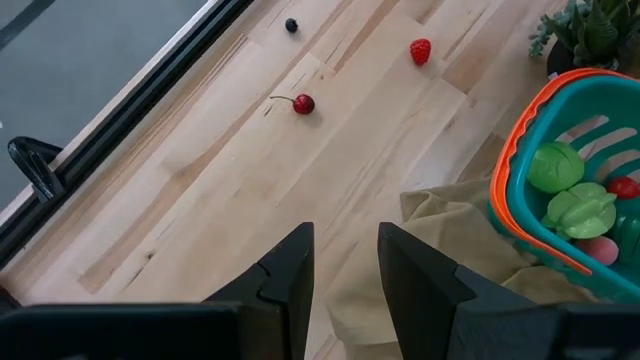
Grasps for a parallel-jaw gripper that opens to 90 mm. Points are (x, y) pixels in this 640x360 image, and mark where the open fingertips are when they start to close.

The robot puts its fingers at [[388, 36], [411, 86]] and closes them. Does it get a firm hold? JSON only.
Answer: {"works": false, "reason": "misses"}

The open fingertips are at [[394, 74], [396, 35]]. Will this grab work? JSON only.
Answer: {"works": false, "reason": "misses"}

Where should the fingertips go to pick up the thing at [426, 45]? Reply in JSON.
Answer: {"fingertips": [[400, 47], [435, 63]]}

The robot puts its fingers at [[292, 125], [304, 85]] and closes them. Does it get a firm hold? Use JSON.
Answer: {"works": true}

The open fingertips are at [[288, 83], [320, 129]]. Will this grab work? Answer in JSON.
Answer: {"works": true}

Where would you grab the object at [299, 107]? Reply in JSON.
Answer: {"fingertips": [[285, 103], [322, 109]]}

